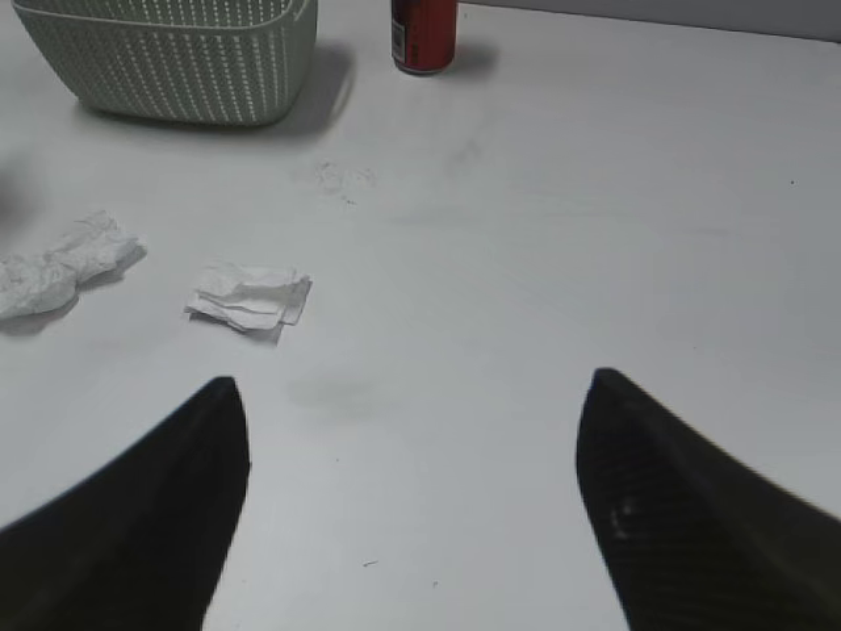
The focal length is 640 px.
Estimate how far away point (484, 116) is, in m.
0.42
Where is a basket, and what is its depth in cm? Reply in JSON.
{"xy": [214, 62], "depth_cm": 36.6}
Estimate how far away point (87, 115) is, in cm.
42.2
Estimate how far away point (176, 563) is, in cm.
8.9
